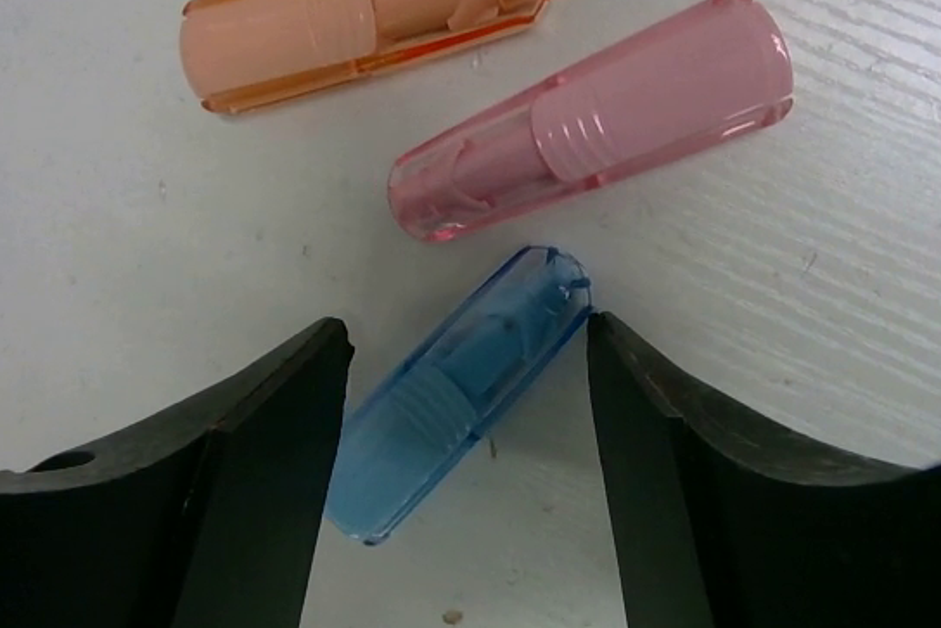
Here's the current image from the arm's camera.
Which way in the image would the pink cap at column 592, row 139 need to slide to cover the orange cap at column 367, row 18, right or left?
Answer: left
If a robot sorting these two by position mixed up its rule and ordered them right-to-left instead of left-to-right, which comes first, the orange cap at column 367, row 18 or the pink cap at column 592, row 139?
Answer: the pink cap
